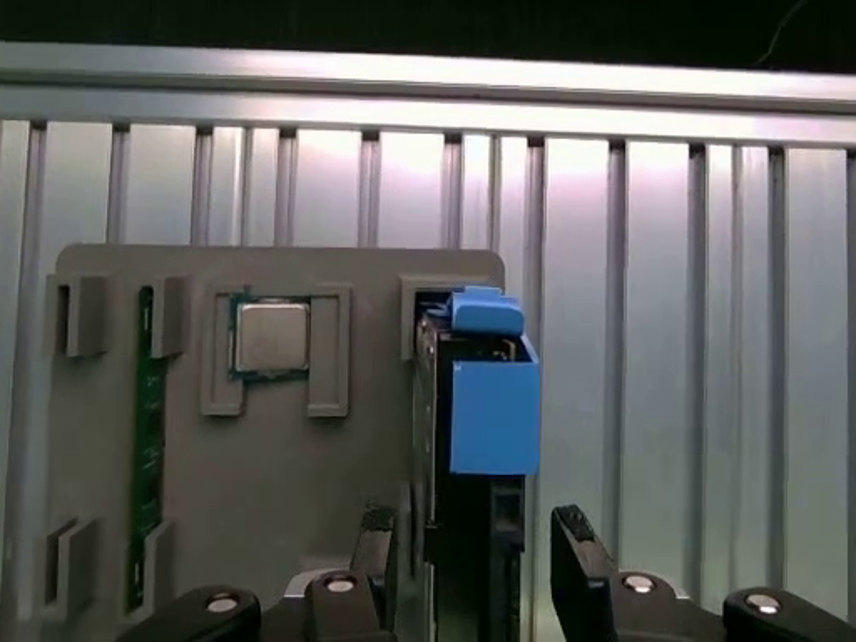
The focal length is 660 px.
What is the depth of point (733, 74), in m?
0.319
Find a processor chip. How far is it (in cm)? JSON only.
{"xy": [271, 336], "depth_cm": 29.0}
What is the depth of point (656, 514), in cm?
30.9
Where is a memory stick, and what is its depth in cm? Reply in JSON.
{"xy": [151, 402], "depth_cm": 28.2}
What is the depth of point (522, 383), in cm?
15.4
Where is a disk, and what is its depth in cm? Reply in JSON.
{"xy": [467, 500], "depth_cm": 15.6}
